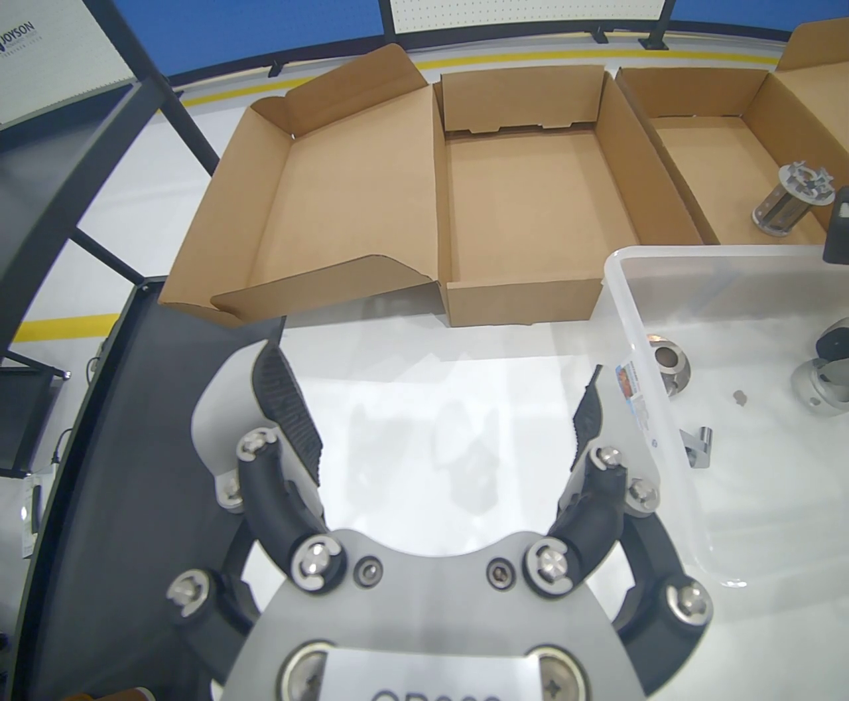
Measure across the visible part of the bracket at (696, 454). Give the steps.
Physical size: about 2.6 cm
Opposite edges: (696, 433), (696, 468)
Size in pixels = 468 - 433 = 35 px
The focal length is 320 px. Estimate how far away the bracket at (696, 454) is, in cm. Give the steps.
Depth = focal length * physical size / size in pixels = 320 * 2.6 / 35 = 23.8 cm
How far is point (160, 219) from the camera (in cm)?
108.9
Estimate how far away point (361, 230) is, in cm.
29.9
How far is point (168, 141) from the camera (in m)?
1.335
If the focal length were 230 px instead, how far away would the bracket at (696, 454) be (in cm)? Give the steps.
Depth = focal length * physical size / size in pixels = 230 * 2.6 / 35 = 17.1 cm
